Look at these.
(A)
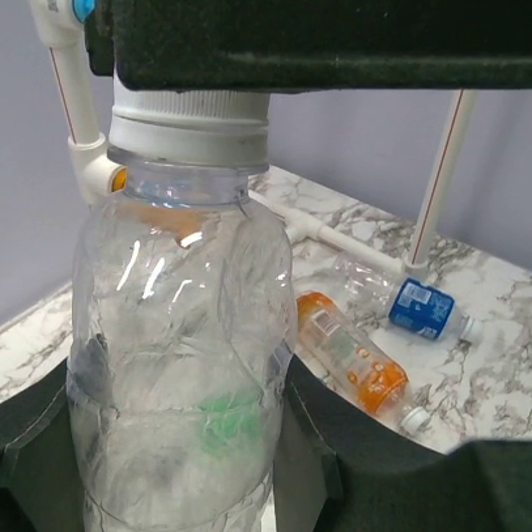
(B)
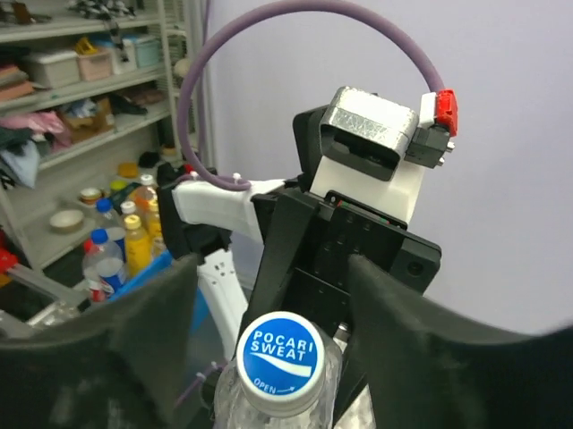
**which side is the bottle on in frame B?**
Left

